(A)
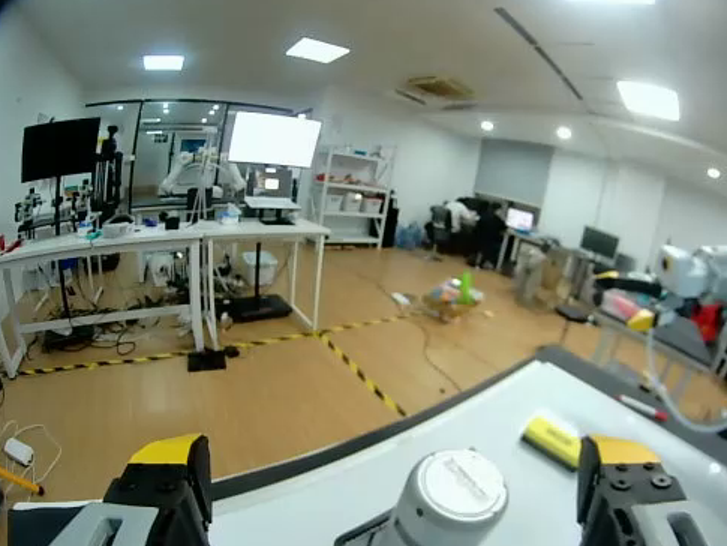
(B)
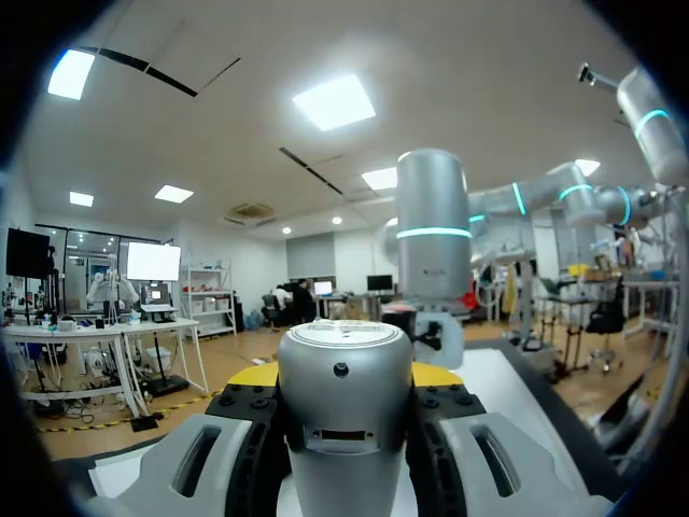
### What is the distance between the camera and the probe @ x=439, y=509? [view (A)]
0.3 feet or so.

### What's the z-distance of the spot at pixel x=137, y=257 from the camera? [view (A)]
About 8.5 feet.

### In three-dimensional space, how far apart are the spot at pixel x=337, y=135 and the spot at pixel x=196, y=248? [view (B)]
About 12.7 feet, straight-line.

